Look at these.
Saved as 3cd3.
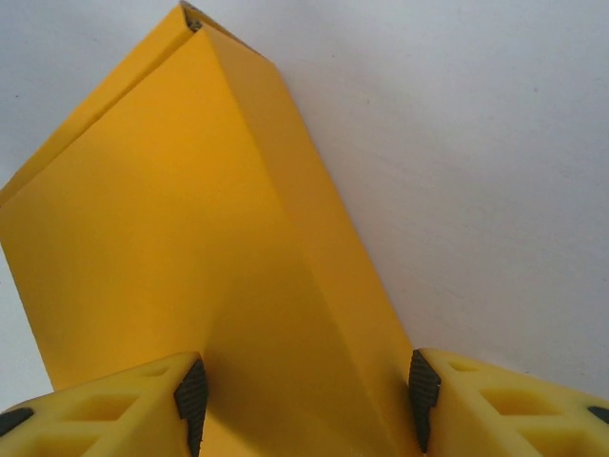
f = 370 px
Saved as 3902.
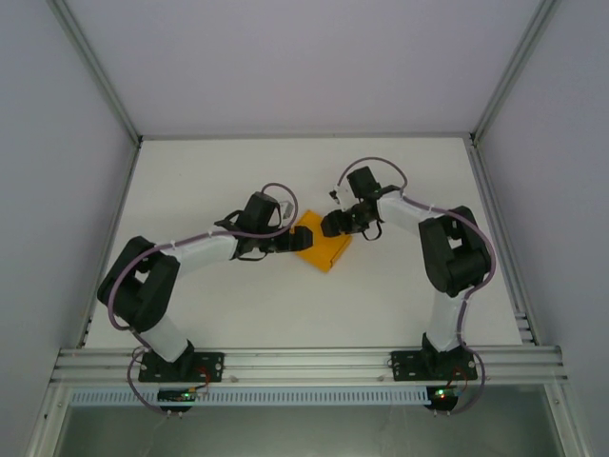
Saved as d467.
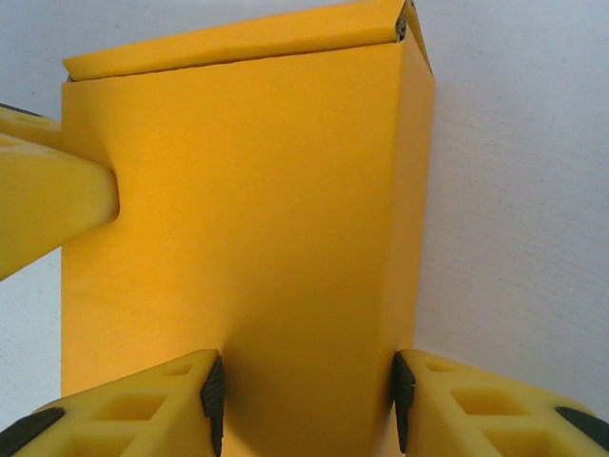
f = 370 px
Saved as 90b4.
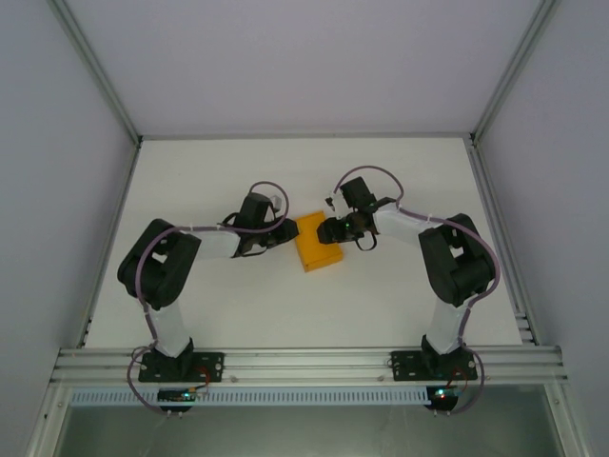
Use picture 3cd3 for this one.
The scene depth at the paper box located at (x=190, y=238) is 4 inches.
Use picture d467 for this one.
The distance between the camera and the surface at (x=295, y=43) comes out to 3 inches.
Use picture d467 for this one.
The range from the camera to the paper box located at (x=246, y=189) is 3 inches.
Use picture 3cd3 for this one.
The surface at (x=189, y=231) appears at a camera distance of 4 inches.
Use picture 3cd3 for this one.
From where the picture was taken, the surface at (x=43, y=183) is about 4 inches away.
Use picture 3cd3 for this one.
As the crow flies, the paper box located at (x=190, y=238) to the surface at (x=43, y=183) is 2 inches.
